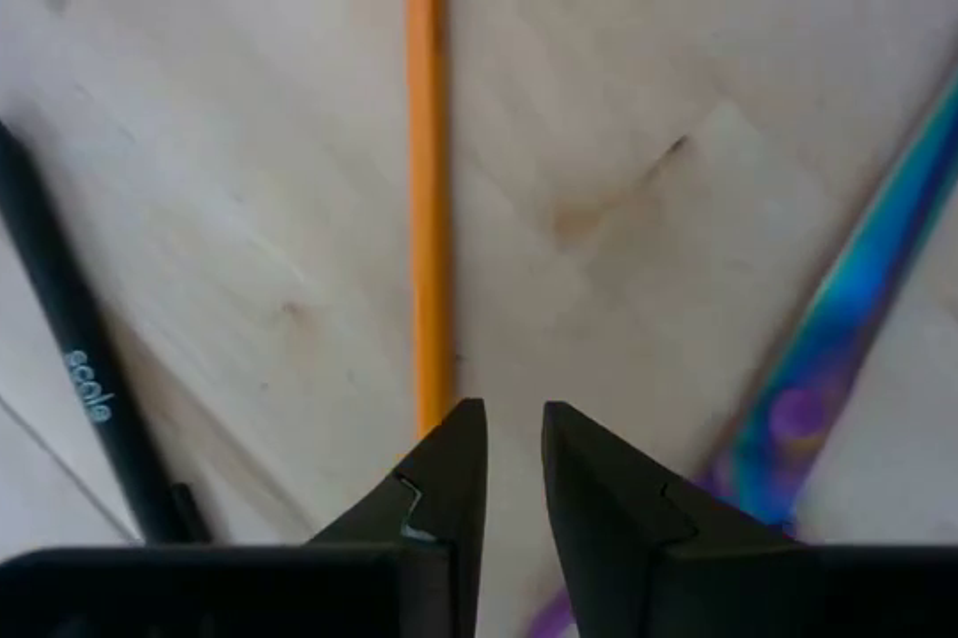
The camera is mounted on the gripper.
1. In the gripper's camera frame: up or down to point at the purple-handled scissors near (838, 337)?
Shift up, then it points at the purple-handled scissors near (838, 337).
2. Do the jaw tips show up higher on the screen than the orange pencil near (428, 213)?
No.
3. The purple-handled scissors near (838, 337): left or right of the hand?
right
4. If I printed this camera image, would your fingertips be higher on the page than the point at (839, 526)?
Yes.
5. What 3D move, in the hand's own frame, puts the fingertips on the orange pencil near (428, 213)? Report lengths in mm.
17 mm to the left, 35 mm up and 29 mm forward to reach the orange pencil near (428, 213).
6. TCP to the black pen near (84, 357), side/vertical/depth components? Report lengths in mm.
To get to the black pen near (84, 357): 101 mm to the left, 1 mm up and 30 mm forward.
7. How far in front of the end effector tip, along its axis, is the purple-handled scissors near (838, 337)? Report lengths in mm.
Around 7 mm forward.
